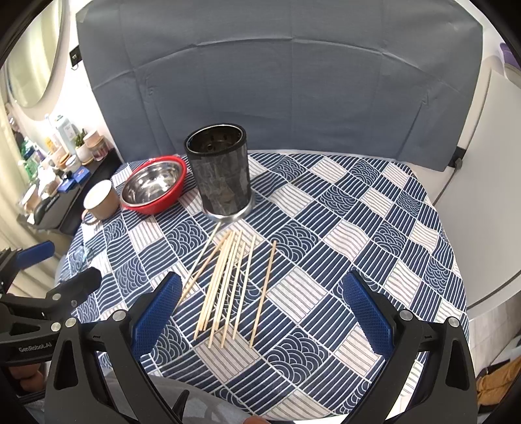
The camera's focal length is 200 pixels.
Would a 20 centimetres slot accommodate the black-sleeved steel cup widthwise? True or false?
true
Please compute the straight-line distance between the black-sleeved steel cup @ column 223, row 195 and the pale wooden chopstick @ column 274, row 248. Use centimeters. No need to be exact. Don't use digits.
thirteen centimetres
